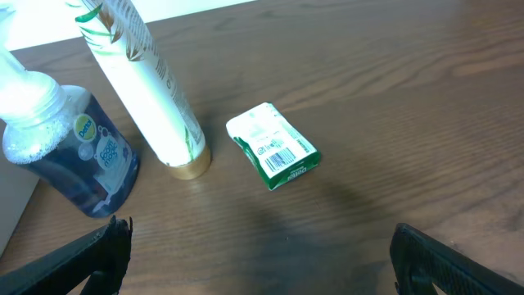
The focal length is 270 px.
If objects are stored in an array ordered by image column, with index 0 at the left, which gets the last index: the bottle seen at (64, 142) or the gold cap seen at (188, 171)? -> The gold cap.
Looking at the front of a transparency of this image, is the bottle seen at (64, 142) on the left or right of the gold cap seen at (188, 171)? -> Left.
